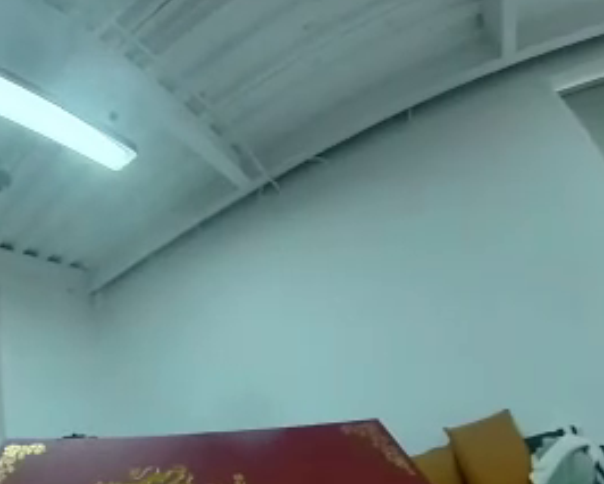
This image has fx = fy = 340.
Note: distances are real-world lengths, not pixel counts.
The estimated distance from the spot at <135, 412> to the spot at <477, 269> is 2650 mm.
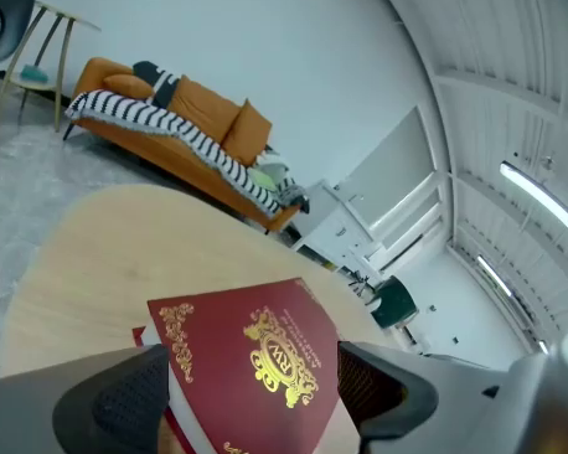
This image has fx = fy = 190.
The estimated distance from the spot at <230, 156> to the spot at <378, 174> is 1946 mm.
